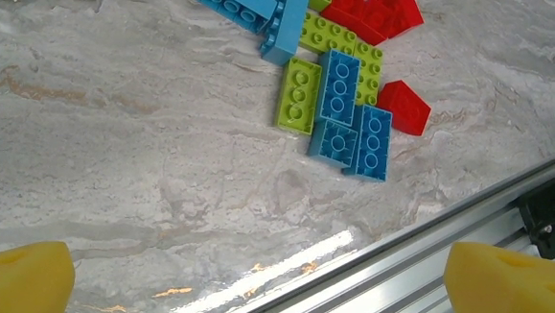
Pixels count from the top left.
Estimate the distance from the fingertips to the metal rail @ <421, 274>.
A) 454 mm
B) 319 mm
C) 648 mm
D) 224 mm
B
